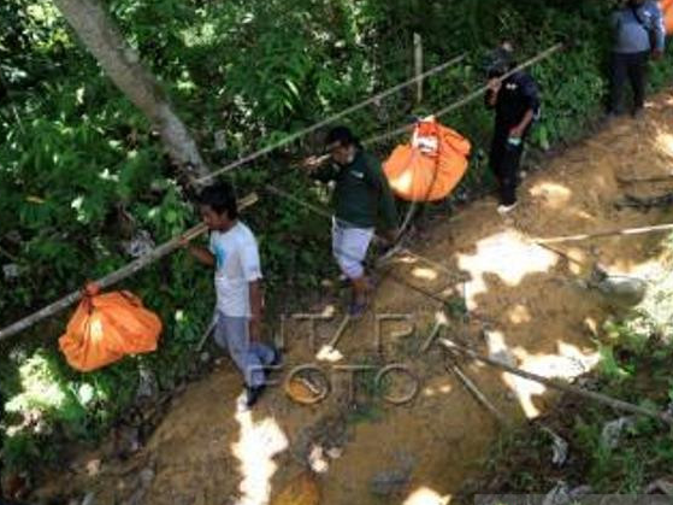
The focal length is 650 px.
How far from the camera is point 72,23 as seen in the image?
177 inches

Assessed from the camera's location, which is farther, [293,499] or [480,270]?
[480,270]

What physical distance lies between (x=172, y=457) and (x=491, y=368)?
9.09ft

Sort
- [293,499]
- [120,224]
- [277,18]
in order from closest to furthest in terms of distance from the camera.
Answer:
[293,499] < [120,224] < [277,18]

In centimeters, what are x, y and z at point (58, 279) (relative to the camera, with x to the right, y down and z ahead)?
(-250, 24, 586)

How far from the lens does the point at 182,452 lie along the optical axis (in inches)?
213

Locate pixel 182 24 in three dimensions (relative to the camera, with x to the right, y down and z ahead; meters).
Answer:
(-1.65, -2.44, 6.93)

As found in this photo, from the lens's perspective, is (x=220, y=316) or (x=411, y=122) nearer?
(x=220, y=316)

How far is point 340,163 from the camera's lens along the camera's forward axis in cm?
532

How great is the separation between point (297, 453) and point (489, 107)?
4163mm

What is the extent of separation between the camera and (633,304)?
614 centimetres

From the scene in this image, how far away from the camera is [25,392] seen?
550 cm

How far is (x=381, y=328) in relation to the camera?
6.08 m

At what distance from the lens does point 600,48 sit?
28.4 feet

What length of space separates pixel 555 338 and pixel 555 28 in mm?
4529

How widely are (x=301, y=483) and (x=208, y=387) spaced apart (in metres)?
1.28

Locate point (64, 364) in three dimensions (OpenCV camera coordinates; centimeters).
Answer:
(-230, 95, 555)

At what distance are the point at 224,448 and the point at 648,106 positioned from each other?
7162 millimetres

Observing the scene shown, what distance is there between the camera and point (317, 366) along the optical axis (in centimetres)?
583

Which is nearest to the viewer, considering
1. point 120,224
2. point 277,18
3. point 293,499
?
point 293,499

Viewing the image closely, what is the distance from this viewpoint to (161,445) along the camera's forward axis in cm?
549

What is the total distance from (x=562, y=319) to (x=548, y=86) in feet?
11.1

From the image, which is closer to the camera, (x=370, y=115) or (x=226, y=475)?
(x=226, y=475)
